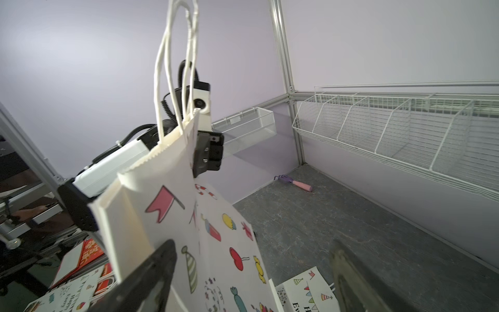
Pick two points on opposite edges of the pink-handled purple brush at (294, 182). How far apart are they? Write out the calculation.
Actual span ≈ 21.1 cm
Edge pixels: (275, 176), (312, 188)
Span in the image = sqrt((312 - 275)^2 + (188 - 176)^2) = 39 px
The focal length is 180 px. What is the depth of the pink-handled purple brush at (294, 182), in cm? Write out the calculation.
Distance = focal length * actual span / span in the image = 180 * 21.1 / 39 = 97.4 cm
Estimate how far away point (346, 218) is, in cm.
65.1
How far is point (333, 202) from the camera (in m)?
0.729
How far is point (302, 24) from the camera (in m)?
0.695
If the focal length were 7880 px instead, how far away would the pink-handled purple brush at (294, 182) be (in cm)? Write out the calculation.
Distance = focal length * actual span / span in the image = 7880 * 21.1 / 39 = 4263.3 cm
